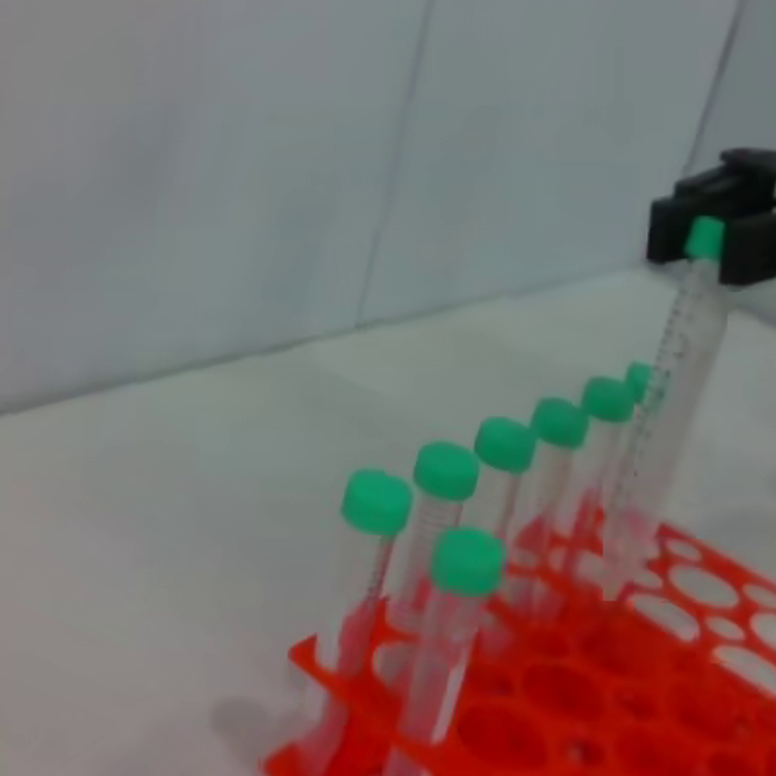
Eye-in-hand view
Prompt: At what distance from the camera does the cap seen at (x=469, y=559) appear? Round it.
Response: It's roughly 34 cm from the lens.

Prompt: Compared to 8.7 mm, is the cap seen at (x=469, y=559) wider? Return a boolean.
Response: true

